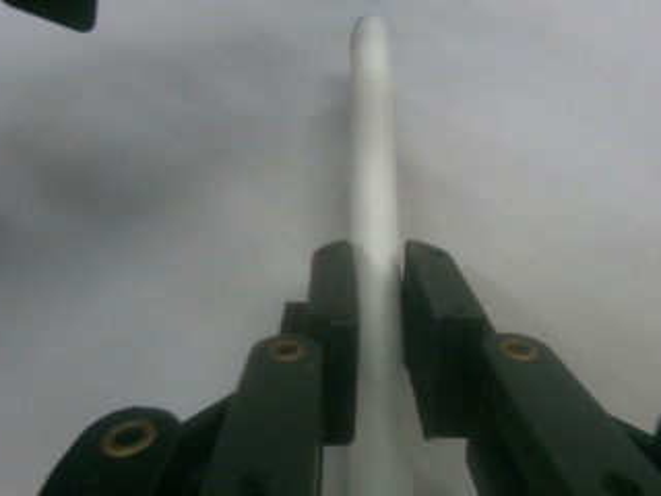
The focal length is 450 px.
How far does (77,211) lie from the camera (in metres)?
0.150

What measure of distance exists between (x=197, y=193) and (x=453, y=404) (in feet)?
0.355

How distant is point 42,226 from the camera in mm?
148

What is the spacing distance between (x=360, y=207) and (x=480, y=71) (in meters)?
0.095

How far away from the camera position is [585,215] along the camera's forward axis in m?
0.129

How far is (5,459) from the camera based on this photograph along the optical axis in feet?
0.368

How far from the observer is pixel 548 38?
169mm

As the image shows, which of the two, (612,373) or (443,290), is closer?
(443,290)

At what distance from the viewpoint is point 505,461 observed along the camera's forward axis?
0.200 ft

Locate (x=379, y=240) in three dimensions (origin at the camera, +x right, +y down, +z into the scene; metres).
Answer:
(0.010, -0.002, 0.096)

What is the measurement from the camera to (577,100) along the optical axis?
0.498 feet

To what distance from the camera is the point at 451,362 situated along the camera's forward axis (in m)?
0.071

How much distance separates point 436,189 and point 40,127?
0.493 ft

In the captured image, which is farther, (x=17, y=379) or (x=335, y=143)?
(x=335, y=143)

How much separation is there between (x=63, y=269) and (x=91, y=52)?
0.352 feet

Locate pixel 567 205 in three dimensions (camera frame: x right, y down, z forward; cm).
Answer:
(7.0, -1.3, 13.1)

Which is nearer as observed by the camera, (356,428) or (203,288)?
(356,428)

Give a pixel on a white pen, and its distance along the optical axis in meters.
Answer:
(372, 133), 0.122 meters
